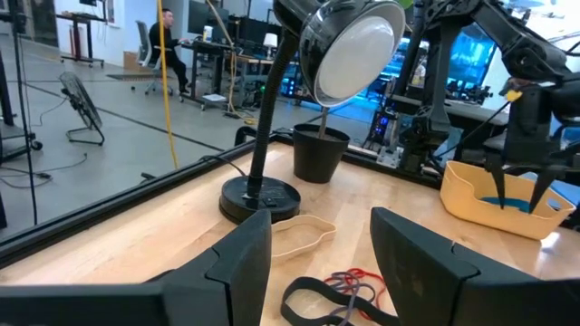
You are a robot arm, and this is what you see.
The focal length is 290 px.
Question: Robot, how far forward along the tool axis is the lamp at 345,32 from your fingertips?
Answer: 8.4 in

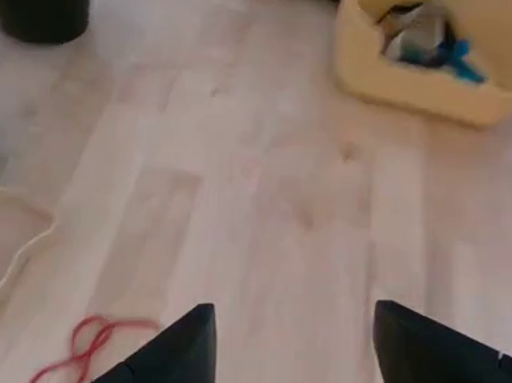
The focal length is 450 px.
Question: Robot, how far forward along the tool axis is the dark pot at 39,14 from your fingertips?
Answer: 11.7 in

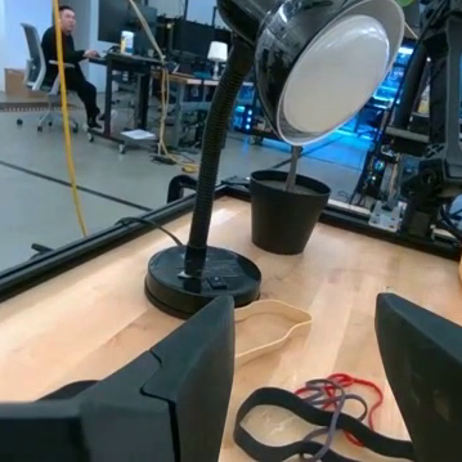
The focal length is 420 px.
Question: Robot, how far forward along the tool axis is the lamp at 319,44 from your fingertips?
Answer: 8.4 in

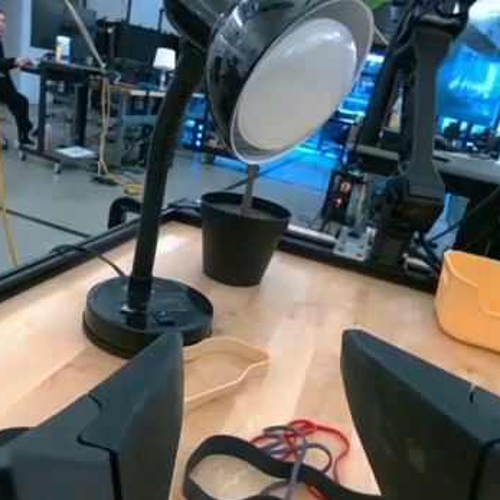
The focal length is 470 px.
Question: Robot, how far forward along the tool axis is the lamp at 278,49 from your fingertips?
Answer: 8.4 in

